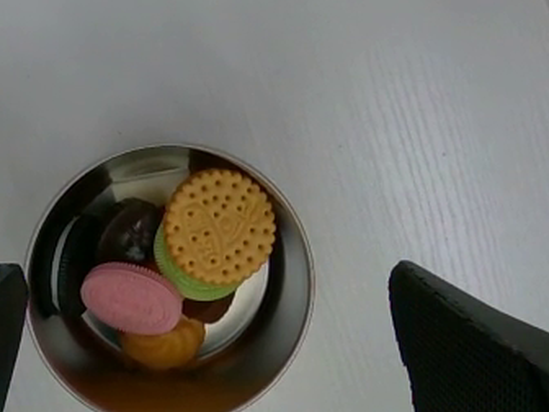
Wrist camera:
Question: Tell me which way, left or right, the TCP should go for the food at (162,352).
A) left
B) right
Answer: A

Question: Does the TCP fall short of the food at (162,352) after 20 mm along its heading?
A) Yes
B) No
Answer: A

